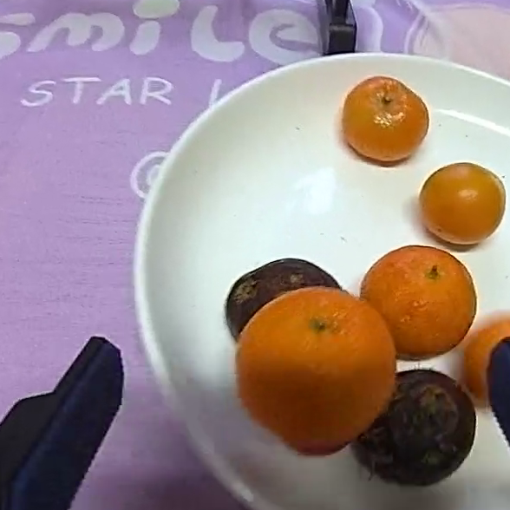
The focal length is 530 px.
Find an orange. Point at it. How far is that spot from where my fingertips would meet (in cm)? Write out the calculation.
Where the fingertips would meet: pixel (302, 345), depth ≈ 13.1 cm
Orange: pixel (420, 290), depth ≈ 18.2 cm
Forward = object depth - fingertip depth = 18.2 - 13.1 = 5.1 cm
Right of the fingertips ≈ 4.1 cm
Down from the fingertips ≈ -0.5 cm
Total distance = sqrt(forward^2 + right^2 + down^2) = sqrt(5.1^2 + 4.1^2 + (-0.5)^2) = 6.6 cm
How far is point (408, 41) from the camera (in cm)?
34.3
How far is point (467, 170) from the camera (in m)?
0.222
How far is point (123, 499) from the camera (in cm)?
15.8
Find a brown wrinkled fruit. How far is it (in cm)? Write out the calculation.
Position in the image: (284, 275)
Edge pixels: (226, 312), (319, 267)
Size in pixels = sqrt((319 - 226)^2 + (312 - 267)^2) = 103 px
Physical size ≈ 3.7 cm
Depth = focal length * physical size / size in pixels = 530 * 3.7 / 103 = 19.0 cm
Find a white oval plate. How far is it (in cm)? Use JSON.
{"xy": [260, 180], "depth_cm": 24.3}
